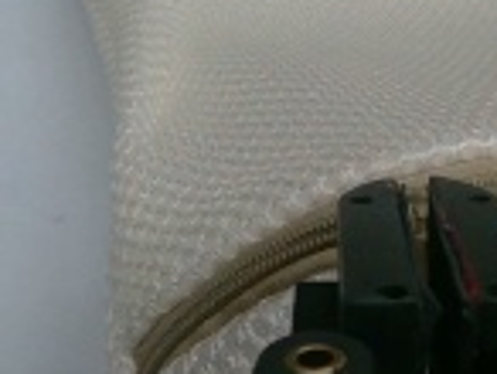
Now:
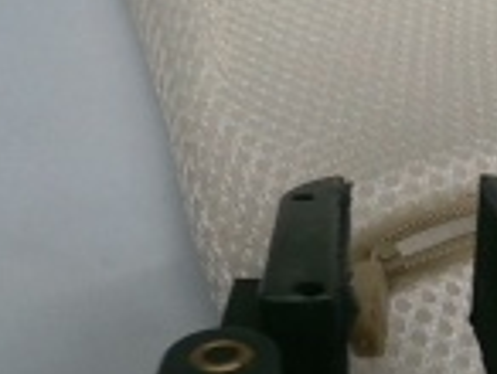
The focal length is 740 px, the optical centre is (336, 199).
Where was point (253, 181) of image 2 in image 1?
out of view
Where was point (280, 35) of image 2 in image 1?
hidden
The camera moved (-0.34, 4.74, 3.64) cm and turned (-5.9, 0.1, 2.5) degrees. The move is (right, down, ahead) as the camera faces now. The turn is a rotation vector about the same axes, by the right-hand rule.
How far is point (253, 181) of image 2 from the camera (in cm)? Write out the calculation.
Same point in image 1: out of view, so can't triangulate
Estimated depth ≈ 13.7 cm
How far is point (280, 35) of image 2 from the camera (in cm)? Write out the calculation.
Same point in image 1: hidden, so can't triangulate
Estimated depth ≈ 16.9 cm
